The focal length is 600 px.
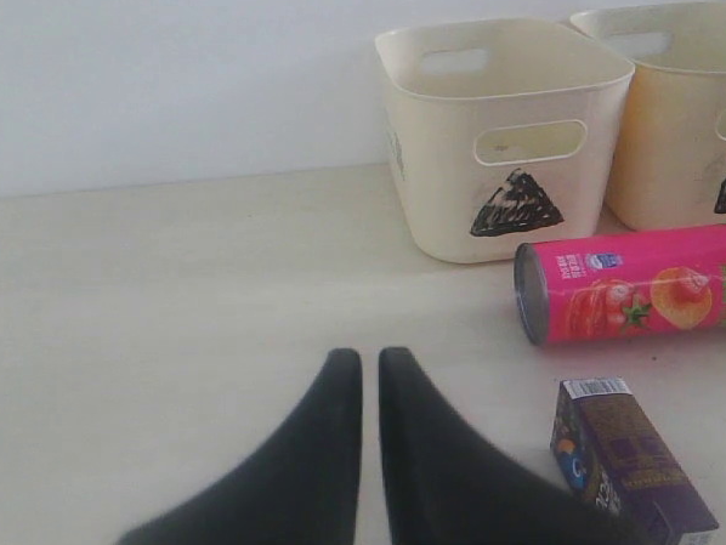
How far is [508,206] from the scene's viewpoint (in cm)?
45.7

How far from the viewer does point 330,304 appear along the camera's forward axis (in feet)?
1.530

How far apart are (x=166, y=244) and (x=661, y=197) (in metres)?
0.435

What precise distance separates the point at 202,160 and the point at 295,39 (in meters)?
0.174

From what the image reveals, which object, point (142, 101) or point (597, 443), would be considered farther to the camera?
point (142, 101)

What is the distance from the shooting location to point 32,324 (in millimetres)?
471

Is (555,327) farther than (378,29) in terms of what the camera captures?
No

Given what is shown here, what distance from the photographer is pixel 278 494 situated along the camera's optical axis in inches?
2.58

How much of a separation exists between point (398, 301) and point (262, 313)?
105mm

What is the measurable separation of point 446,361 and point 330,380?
312 millimetres

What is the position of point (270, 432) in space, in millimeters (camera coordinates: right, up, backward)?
(-55, -95, -362)

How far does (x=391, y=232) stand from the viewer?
0.555 m

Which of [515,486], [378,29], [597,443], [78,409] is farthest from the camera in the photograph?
[378,29]

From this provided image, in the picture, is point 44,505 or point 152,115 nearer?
point 44,505

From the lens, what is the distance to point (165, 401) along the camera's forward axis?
0.391 meters

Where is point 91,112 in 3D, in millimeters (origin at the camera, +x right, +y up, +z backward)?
(-288, 170, -637)

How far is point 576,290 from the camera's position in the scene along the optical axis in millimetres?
365

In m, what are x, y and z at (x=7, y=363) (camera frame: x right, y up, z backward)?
(-0.252, -0.064, -0.435)

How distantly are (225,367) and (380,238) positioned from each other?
0.646 ft

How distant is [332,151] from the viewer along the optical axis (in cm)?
68.6

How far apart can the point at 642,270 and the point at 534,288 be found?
0.065 metres

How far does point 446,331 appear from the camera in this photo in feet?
1.404

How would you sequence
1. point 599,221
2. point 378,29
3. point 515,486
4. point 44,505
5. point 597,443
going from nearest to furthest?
point 515,486
point 597,443
point 44,505
point 599,221
point 378,29
